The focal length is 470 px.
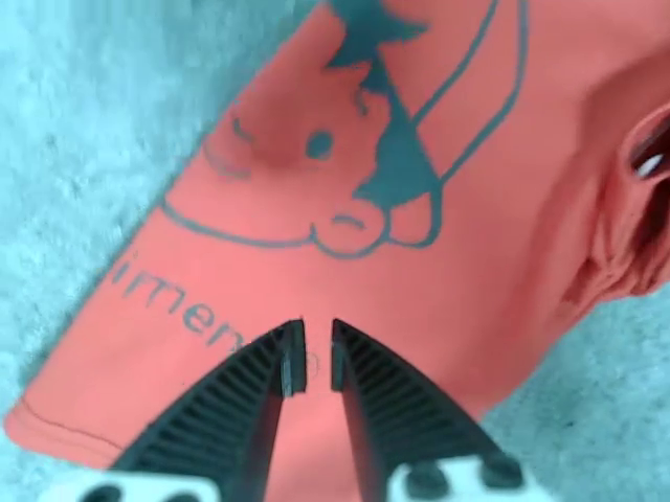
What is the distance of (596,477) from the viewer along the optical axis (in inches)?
8.41

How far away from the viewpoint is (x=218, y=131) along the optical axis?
0.154 m

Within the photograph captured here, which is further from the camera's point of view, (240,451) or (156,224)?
(156,224)

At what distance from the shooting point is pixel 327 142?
0.161 meters

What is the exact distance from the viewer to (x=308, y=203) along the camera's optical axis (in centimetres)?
16.8

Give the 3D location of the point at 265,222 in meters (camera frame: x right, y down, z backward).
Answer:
(-0.022, -0.008, -0.169)

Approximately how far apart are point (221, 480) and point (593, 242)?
0.150 metres

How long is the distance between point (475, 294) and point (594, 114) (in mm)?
73

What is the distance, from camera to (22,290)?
18.0 centimetres

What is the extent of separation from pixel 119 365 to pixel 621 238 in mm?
192

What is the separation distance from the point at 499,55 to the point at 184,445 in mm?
142

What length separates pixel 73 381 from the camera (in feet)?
0.639

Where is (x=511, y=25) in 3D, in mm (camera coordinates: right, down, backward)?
(57, -68, -148)

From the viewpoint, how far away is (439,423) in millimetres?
90

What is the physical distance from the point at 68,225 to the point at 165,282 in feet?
0.125

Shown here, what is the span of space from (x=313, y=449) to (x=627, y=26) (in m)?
0.196

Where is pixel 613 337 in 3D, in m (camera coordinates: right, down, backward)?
(0.104, 0.033, -0.174)

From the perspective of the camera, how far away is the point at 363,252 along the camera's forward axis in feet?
0.580

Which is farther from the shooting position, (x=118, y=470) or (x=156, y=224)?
(x=156, y=224)

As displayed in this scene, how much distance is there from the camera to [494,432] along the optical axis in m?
0.198

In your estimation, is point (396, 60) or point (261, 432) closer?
point (261, 432)
